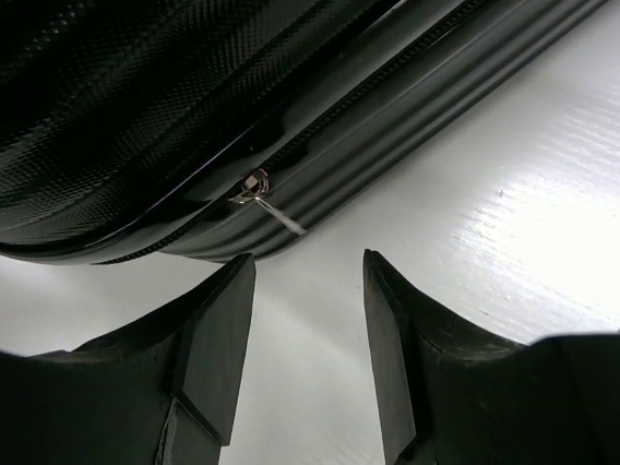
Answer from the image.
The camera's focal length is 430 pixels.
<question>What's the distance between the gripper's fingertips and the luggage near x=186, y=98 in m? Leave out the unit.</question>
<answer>0.071</answer>
